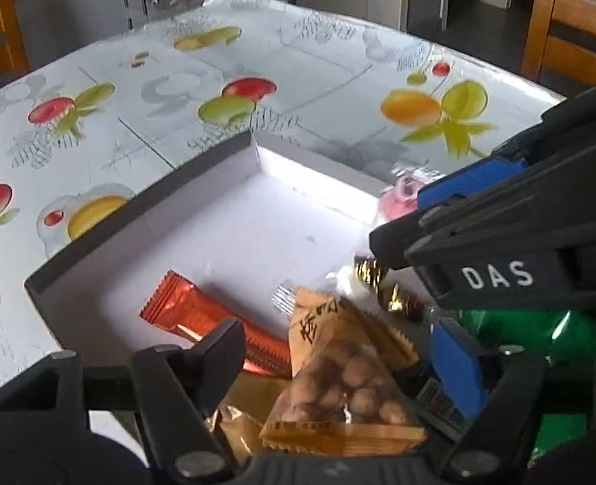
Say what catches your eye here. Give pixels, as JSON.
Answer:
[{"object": "orange nut packet", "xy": [345, 386]}]

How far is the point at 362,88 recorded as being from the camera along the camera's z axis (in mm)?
431

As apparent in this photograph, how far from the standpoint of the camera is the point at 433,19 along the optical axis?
2419 mm

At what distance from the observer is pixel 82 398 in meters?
0.08

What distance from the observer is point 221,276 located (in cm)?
27.9

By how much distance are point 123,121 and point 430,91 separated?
29.8cm

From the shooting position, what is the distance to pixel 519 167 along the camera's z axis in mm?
150

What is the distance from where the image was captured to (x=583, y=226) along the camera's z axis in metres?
0.07

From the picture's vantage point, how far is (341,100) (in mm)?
419

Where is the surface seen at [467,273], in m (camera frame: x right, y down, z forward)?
(0.039, 0.007, 0.101)

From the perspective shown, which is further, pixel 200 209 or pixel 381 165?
pixel 381 165

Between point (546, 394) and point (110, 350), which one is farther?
point (110, 350)

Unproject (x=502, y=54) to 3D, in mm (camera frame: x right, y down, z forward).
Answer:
(1104, -1016, 2198)

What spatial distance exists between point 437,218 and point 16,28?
1.36 metres

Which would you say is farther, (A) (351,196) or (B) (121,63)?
(B) (121,63)

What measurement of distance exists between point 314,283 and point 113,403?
0.19m

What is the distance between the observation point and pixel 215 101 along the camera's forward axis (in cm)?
43.4

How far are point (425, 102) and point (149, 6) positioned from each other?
1.18 metres
